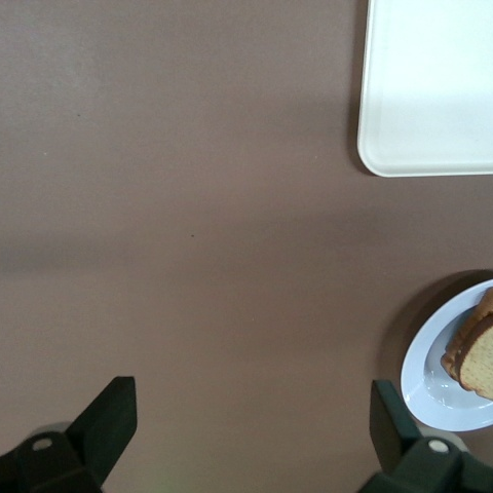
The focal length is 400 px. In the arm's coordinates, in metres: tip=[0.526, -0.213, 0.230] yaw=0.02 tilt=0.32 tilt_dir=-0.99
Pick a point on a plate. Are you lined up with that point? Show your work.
Plate: pixel (423, 372)
Where the gripper would land: (224, 230)
Gap right in the picture ≈ 0.222 m
Gap up in the picture ≈ -0.188 m
Picture right, in the arm's axes = (cos(yaw), sin(yaw)) = (cos(0.02), sin(0.02)) = (1.000, 0.020)
Picture up, in the arm's axes = (-sin(yaw), cos(yaw)) = (-0.020, 1.000)
Move = gap right * picture right + gap up * picture up = 0.222 * (1.000, 0.020) + (-0.188) * (-0.020, 1.000) = (0.226, -0.184) m
Target = tip + move = (0.526, -0.213) + (0.226, -0.184) = (0.752, -0.397) m
Distance to move = sqrt(0.226^2 + (-0.184)^2) = 0.291 m
Lined up (within 0.02 m)? 0.291 >= 0.02, so no
